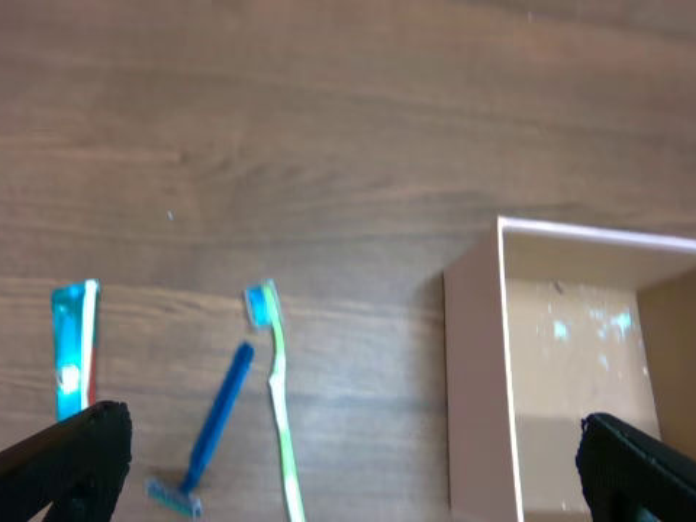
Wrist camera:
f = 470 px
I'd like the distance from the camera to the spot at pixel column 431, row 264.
The distance from the camera to the spot at pixel column 431, row 264 comes out to 39.9 cm.
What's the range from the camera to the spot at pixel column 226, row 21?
The camera is separated from the spot at pixel column 226, row 21 by 45.8 cm.
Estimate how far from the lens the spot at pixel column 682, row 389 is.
The z-distance from the camera to the spot at pixel column 682, row 389 is 36.1 cm.
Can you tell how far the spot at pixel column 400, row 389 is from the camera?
Looking through the camera, the spot at pixel column 400, row 389 is about 35.7 cm away.
